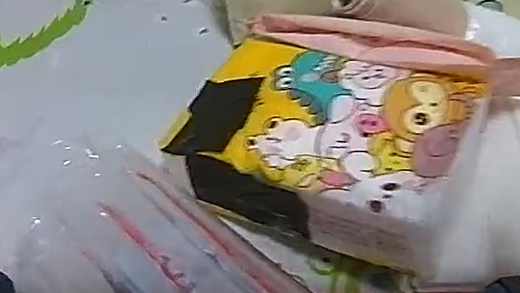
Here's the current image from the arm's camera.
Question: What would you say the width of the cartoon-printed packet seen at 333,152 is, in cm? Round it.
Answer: About 5cm

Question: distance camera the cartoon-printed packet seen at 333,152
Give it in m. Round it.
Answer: About 0.13m

